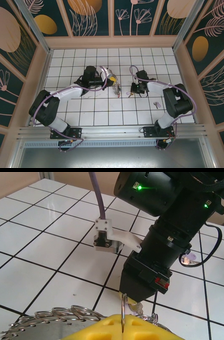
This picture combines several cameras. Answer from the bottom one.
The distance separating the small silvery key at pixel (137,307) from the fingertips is 0.199 m.
